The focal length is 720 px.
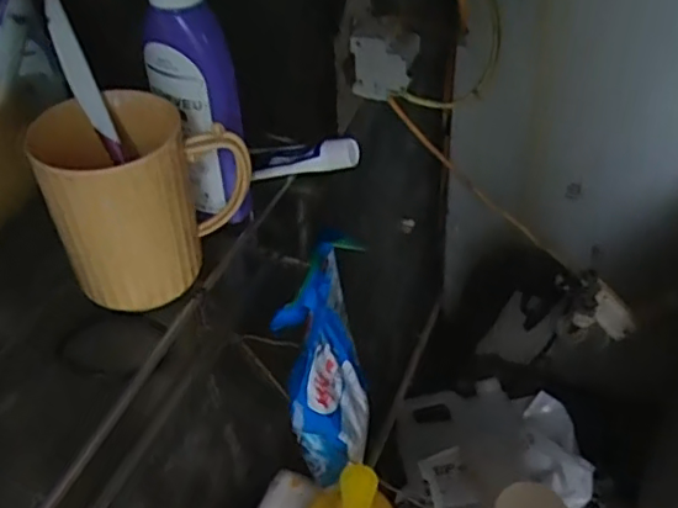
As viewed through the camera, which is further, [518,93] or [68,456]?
[518,93]

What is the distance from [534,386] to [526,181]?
50.0 centimetres

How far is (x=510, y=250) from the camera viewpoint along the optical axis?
1104 mm

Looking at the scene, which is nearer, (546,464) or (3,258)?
(3,258)

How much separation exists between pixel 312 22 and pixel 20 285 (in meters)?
0.52

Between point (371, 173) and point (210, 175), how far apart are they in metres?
0.63

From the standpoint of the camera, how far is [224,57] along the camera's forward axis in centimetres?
43.0

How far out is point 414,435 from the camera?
1437mm

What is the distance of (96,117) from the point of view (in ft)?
1.38

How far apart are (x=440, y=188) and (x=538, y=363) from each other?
556mm

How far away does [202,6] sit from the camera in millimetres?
417

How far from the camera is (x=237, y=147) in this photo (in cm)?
41.9

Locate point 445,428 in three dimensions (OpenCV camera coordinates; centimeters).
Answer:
(21.3, 34.8, 143.1)

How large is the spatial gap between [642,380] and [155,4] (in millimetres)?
1236

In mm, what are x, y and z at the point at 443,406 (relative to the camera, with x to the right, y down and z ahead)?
(208, 304, 1434)

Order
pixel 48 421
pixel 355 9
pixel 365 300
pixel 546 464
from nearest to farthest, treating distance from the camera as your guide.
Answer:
pixel 48 421
pixel 355 9
pixel 365 300
pixel 546 464

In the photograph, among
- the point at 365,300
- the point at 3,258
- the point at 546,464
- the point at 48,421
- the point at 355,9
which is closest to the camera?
the point at 3,258

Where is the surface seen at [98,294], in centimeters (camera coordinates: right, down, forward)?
(-14.6, 2.4, 43.6)

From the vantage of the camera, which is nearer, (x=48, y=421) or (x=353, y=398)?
(x=48, y=421)

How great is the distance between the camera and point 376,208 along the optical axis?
1.14 metres

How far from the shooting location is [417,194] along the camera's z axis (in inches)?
48.99

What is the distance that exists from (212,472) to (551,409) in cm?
99.0

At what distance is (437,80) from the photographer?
4.272 feet
